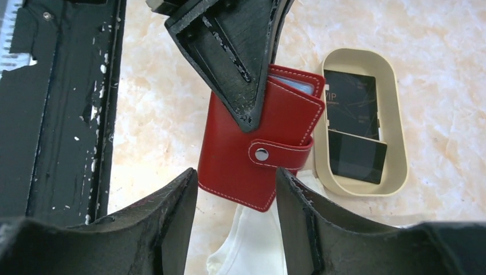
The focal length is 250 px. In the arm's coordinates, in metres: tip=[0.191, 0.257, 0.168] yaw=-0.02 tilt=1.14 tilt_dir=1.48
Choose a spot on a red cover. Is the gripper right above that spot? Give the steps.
Red cover: at (236, 177)
Where the gripper would land: (229, 181)
Offset right in the picture ≈ 0.006 m
Offset up in the picture ≈ 0.003 m
Picture right, in the arm's axes = (cos(yaw), sin(yaw)) = (cos(-0.02), sin(-0.02)) = (1.000, -0.020)
Picture up, in the arm's axes = (-sin(yaw), cos(yaw)) = (0.020, 1.000)
Move = offset right · picture right + offset up · picture up = 0.006 · (1.000, -0.020) + 0.003 · (0.020, 1.000) = (0.006, 0.003) m
Goal = tip + move = (0.191, 0.257) + (0.006, 0.003) = (0.197, 0.260) m
Distance to move = √(0.006² + 0.003²) = 0.007 m
Lined up (within 0.02 m)? 0.007 < 0.02, so yes
